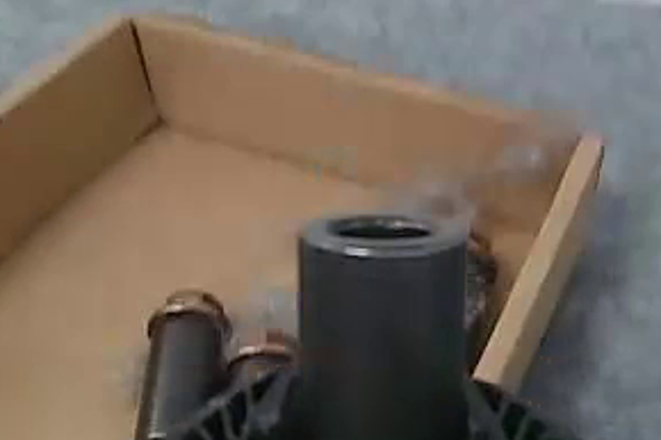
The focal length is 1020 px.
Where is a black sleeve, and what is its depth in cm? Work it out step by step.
Pixel: (381, 377)
Endpoints: (295, 385), (466, 389)
Apparent size = √((466 − 295)² + (389 − 385)²) = 171 px
Physical size ≈ 2.0 cm
Depth = focal length × physical size ÷ apparent size = 1020 × 2.0 ÷ 171 = 11.9 cm
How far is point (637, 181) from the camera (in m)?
0.312
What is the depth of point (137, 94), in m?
0.316
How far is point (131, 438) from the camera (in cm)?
24.4
